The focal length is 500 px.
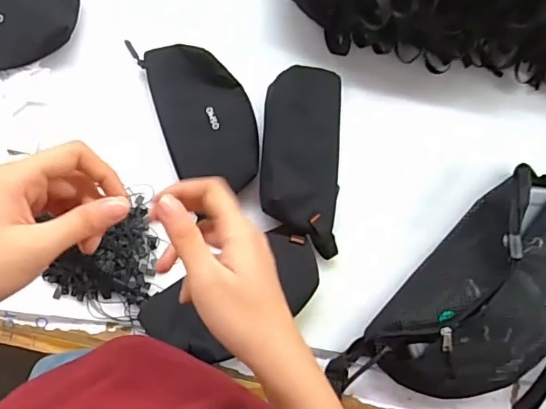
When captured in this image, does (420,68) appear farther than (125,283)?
Yes

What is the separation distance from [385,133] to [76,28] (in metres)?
0.382

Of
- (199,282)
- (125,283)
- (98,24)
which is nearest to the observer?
(199,282)

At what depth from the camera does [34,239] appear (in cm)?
25.6

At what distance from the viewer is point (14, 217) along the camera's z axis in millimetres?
261

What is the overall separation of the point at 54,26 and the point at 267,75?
9.73 inches

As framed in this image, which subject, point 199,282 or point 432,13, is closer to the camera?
point 199,282

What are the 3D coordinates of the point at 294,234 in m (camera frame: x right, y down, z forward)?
(0.022, 0.033, 0.541)

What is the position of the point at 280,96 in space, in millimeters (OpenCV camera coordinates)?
(7, -115, 548)

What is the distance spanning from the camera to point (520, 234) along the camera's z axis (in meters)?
0.525

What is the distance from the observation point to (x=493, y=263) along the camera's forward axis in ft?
1.712

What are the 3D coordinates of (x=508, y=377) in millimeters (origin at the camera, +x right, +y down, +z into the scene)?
(241, 178, 526)

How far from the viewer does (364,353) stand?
534 millimetres

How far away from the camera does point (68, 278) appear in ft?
1.646

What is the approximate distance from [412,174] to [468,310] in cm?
18.4

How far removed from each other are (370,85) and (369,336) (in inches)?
12.03

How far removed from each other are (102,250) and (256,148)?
197mm

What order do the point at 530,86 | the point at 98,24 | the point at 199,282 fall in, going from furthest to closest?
the point at 530,86 → the point at 98,24 → the point at 199,282

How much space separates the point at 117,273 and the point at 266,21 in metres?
0.357

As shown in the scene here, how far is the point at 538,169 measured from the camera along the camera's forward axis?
595 mm

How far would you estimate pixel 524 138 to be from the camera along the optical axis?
0.615 m

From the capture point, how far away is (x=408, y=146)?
2.048 feet
